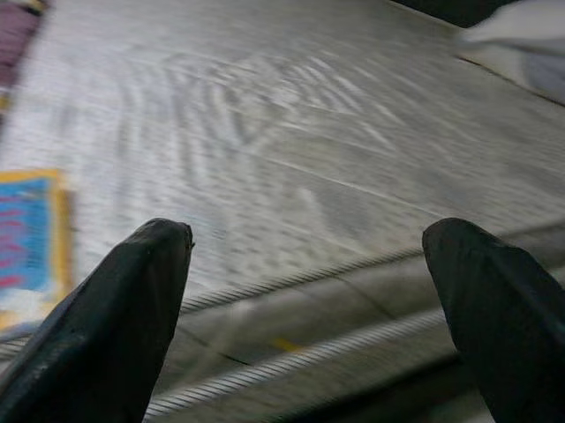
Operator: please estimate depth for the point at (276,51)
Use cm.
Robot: Depth: 80.0 cm.
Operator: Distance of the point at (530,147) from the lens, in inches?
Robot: About 21.8 in.
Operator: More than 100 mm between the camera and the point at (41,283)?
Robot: yes
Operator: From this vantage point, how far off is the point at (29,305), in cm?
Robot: I'd say 26.0 cm.
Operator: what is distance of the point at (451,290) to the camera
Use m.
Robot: Close to 0.089 m.
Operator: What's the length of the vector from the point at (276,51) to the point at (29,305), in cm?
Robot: About 70.4 cm.
